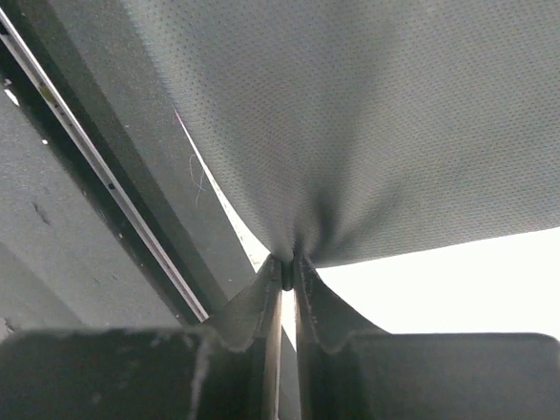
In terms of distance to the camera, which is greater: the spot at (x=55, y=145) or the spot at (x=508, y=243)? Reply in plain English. Measured from the camera, the farther of the spot at (x=55, y=145) and the spot at (x=508, y=243) is the spot at (x=508, y=243).
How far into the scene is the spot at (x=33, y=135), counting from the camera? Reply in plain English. Measured from the camera, the spot at (x=33, y=135) is 11.4 centimeters away.
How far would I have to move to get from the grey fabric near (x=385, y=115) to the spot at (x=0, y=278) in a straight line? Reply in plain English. A straight line from the grey fabric near (x=385, y=115) to the spot at (x=0, y=278) would be 15.0 centimeters long.
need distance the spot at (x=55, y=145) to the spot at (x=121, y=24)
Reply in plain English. The 3D distance between the spot at (x=55, y=145) and the spot at (x=121, y=24) comes to 4.4 centimeters.
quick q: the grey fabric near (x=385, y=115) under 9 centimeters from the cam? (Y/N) N
